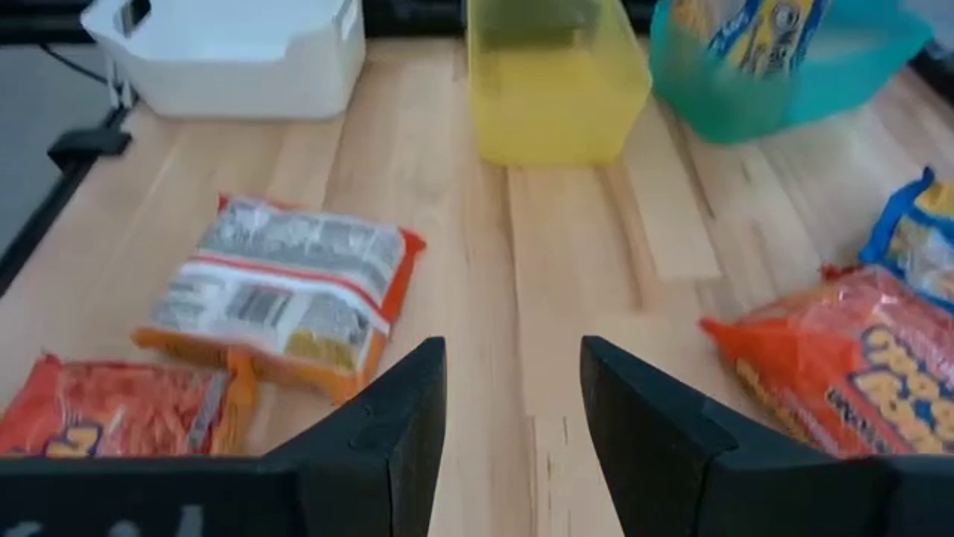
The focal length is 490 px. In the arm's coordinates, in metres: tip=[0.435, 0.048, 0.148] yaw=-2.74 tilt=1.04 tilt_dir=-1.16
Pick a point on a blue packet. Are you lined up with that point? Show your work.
Blue packet: at (910, 246)
Where the gripper would land if it went straight down: (501, 514)
Gap right in the image: about 0.255 m
Gap up in the image: about 0.142 m
Image right, in the arm's axes = (cos(yaw), sin(yaw)) = (cos(-2.74), sin(-2.74)) = (-0.920, -0.391)
Image up, in the arm's axes = (-sin(yaw), cos(yaw)) = (0.391, -0.920)
Move = gap right * image right + gap up * image up = 0.255 * (-0.920, -0.391) + 0.142 * (0.391, -0.920) = (-0.179, -0.230) m
Goal = tip + move = (0.435, 0.048) + (-0.179, -0.230) = (0.256, -0.182) m
Length of the move = sqrt((-0.179)^2 + (-0.230)^2) = 0.291 m
Lined up (within 0.02 m)? 0.291 >= 0.02, so no
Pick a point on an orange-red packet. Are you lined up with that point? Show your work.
Orange-red packet: at (292, 278)
Where the gripper would land if it went straight down: (501, 514)
Gap right in the image: about -0.113 m
Gap up in the image: about 0.113 m
Image right, in the arm's axes = (cos(yaw), sin(yaw)) = (cos(-2.74), sin(-2.74)) = (-0.920, -0.391)
Image up, in the arm's axes = (-sin(yaw), cos(yaw)) = (0.391, -0.920)
Move = gap right * image right + gap up * image up = -0.113 * (-0.920, -0.391) + 0.113 * (0.391, -0.920) = (0.148, -0.060) m
Goal = tip + move = (0.435, 0.048) + (0.148, -0.060) = (0.583, -0.012) m
Length of the move = sqrt(0.148^2 + (-0.060)^2) = 0.160 m
Lined up (within 0.02 m)? 0.160 >= 0.02, so no
